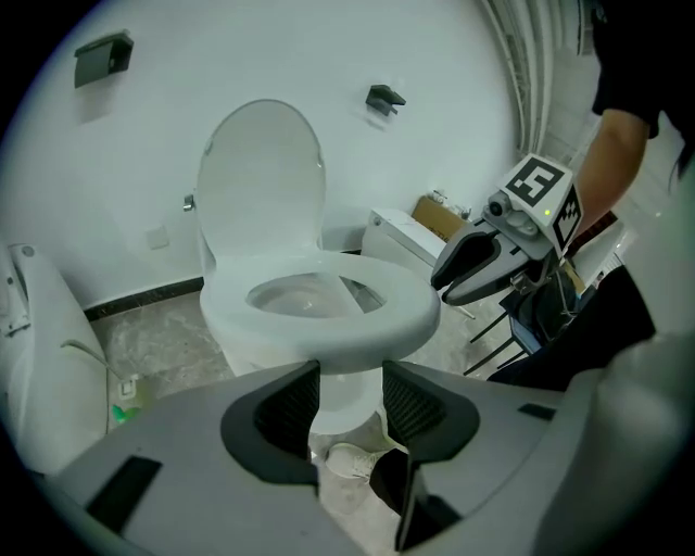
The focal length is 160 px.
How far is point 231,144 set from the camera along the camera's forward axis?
26.1cm

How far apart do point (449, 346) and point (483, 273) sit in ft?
3.571

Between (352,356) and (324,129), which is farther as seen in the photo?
(324,129)

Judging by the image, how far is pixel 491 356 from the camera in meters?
0.700

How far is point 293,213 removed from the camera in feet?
1.478

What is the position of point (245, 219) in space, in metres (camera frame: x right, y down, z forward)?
(-0.270, -0.156, 0.373)

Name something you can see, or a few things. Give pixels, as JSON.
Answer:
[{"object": "seat", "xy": [364, 320]}]

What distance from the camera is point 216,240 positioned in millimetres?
340

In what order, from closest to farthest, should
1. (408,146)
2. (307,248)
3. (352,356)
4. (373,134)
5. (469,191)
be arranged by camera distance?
(352,356)
(307,248)
(373,134)
(408,146)
(469,191)

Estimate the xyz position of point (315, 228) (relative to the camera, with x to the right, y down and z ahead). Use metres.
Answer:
(-0.113, -0.167, 0.518)

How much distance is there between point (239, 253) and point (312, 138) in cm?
37.4

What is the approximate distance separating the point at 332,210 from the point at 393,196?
519mm

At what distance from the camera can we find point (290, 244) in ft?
1.610

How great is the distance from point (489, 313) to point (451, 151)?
5.439 feet

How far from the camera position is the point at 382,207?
1160mm

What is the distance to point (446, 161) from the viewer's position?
1.164 m

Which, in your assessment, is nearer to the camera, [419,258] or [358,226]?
[419,258]

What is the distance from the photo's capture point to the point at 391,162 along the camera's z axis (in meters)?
0.903
